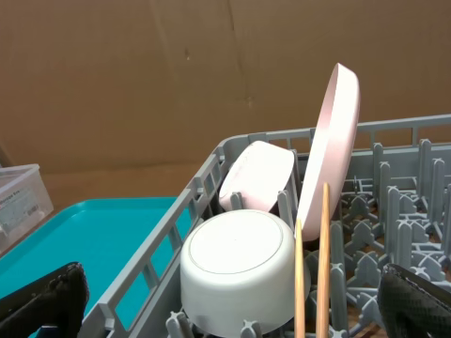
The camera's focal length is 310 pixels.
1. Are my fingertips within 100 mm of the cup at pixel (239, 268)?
no
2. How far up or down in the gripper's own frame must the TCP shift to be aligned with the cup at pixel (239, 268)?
down by 92 mm
